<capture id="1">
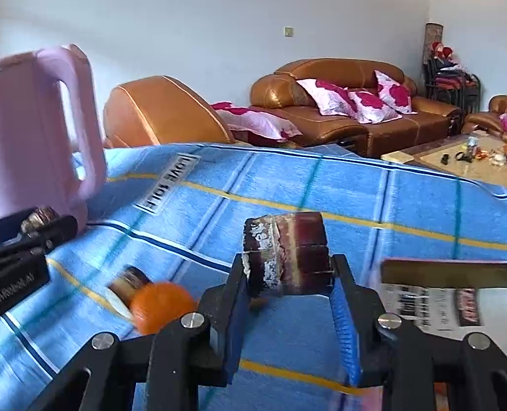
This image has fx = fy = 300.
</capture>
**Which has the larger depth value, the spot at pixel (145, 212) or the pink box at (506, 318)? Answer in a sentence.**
Of the two, the spot at pixel (145, 212) and the pink box at (506, 318), the farther is the spot at pixel (145, 212).

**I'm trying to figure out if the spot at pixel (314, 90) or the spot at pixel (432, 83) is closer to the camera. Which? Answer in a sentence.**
Of the spot at pixel (314, 90) and the spot at pixel (432, 83), nearest the camera position is the spot at pixel (314, 90).

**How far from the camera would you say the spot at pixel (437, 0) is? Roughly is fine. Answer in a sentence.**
The spot at pixel (437, 0) appears at a camera distance of 10 ft.

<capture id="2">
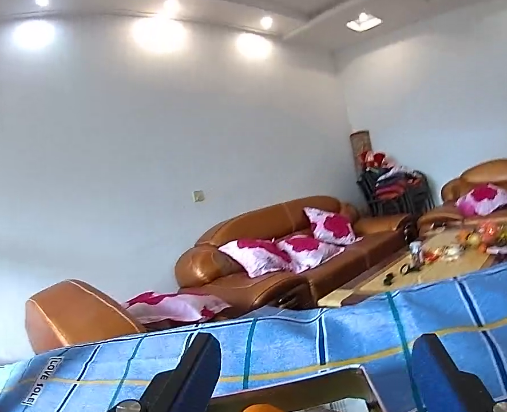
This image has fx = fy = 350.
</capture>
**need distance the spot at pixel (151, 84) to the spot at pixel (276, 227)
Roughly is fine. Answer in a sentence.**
The segment joining the spot at pixel (151, 84) and the spot at pixel (276, 227) has a length of 5 ft.

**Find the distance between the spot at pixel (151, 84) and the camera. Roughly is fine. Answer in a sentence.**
The distance from the camera to the spot at pixel (151, 84) is 9 ft.

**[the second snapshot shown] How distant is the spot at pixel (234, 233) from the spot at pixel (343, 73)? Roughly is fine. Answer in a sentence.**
The 3D distance between the spot at pixel (343, 73) and the spot at pixel (234, 233) comes to 10 ft.

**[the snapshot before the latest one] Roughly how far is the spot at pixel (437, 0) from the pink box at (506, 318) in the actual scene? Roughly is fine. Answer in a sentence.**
In the real scene, the spot at pixel (437, 0) and the pink box at (506, 318) are separated by 15 ft, point to point.

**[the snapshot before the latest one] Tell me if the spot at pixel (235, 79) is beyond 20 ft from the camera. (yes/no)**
No

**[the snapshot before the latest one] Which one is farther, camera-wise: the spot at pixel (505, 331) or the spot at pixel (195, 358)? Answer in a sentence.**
Between the spot at pixel (195, 358) and the spot at pixel (505, 331), the one that lies farther from the camera is the spot at pixel (505, 331).

